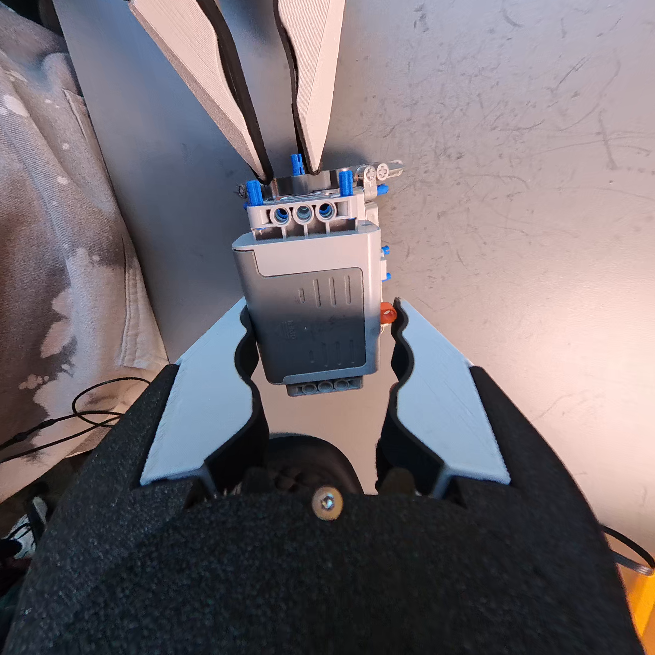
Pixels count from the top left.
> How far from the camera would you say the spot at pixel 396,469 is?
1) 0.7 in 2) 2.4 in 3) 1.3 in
2
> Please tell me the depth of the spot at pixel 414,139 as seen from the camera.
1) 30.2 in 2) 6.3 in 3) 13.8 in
2
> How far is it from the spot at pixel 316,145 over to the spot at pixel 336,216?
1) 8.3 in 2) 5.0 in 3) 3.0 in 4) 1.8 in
4
